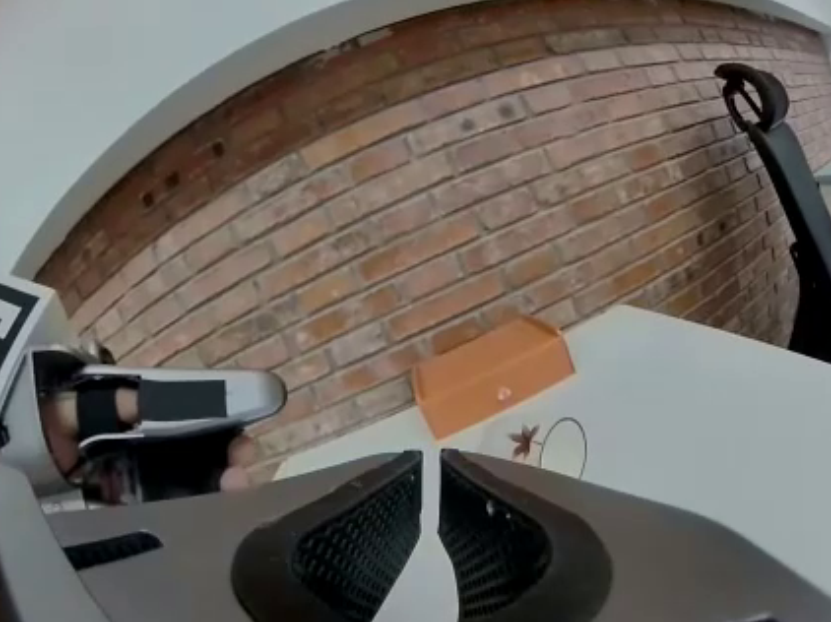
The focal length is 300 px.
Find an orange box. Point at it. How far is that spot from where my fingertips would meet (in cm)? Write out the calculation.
Where the fingertips would meet: pixel (403, 447), depth ~ 10.7 cm
Orange box: pixel (465, 386), depth ~ 42.7 cm
Forward = object depth - fingertip depth = 42.7 - 10.7 = 32.0 cm
Right of the fingertips ~ 7.2 cm
Down from the fingertips ~ 6.3 cm
Total distance = sqrt(forward**2 + right**2 + down**2) = sqrt(32.0**2 + 7.2**2 + 6.3**2) = 33.4 cm
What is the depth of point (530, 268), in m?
0.553
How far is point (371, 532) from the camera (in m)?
0.075
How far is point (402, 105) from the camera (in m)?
0.487
